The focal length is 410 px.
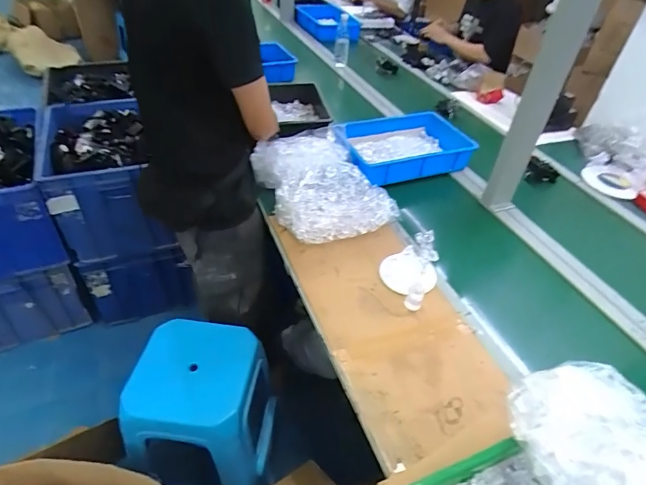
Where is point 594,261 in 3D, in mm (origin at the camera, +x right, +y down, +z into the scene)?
(892, 63, 1348)

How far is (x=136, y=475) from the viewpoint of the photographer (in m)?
0.98

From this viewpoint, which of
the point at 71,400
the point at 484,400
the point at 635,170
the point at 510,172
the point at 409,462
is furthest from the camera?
the point at 71,400

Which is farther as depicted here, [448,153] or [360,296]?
[448,153]

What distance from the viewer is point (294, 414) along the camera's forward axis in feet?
4.45

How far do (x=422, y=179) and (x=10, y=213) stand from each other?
1308 millimetres

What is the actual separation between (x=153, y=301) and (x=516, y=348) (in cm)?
145.7

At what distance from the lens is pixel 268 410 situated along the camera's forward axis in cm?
128.1

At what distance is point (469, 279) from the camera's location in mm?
1586

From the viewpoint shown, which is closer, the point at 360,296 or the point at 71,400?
the point at 360,296

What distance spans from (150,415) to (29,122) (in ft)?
4.66

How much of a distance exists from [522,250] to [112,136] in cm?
160.3

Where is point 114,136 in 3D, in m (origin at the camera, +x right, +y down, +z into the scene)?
(-0.826, -0.418, 1.622)

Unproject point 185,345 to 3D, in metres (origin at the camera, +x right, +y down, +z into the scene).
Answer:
(-0.376, 0.282, 1.125)

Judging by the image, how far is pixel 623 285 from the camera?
51.86 inches

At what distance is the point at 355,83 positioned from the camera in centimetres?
196.8

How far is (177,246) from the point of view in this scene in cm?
152.4

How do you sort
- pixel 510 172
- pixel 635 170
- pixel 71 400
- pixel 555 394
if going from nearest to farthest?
1. pixel 555 394
2. pixel 510 172
3. pixel 635 170
4. pixel 71 400

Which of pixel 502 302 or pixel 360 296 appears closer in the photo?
pixel 360 296

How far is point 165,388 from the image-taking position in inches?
40.76

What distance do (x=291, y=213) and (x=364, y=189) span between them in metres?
0.23

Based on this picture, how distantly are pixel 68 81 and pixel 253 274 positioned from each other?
5.787ft

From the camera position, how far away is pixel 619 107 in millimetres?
1510
